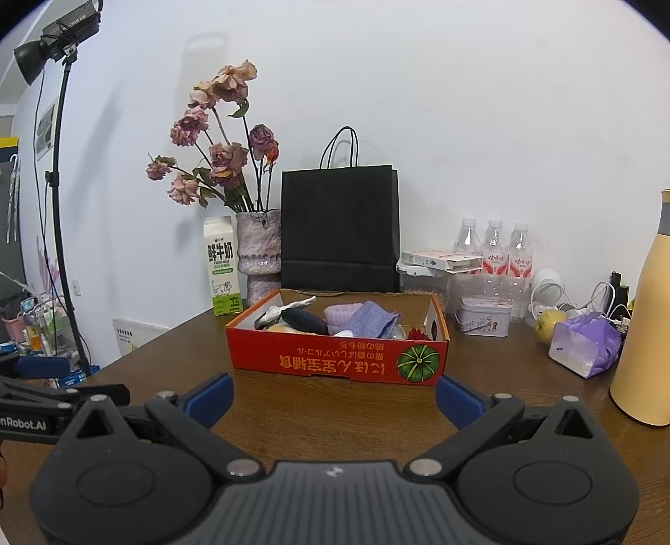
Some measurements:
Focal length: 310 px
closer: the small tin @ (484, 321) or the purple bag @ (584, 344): purple bag
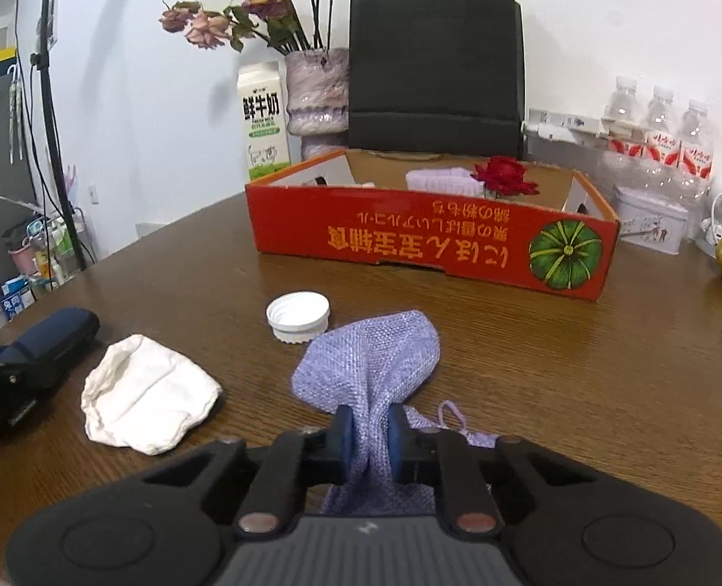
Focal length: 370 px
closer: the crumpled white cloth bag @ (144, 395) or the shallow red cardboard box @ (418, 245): crumpled white cloth bag
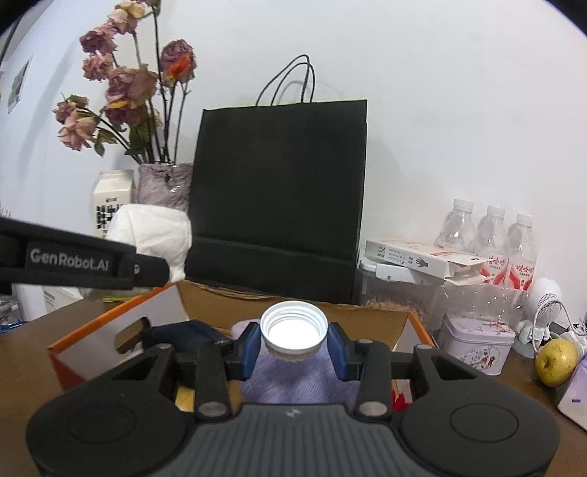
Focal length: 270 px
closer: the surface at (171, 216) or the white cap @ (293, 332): white cap @ (293, 332)
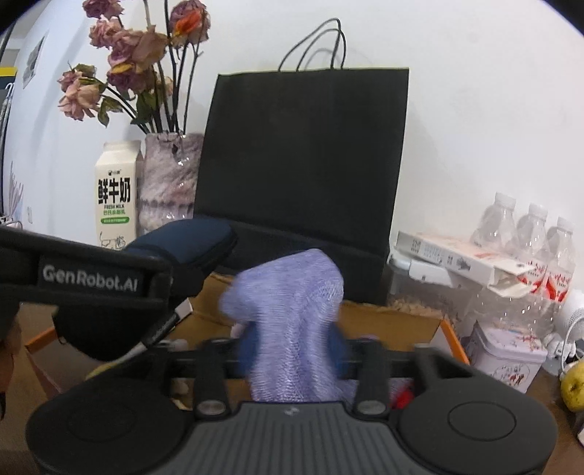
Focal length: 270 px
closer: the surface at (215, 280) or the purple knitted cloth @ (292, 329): purple knitted cloth @ (292, 329)
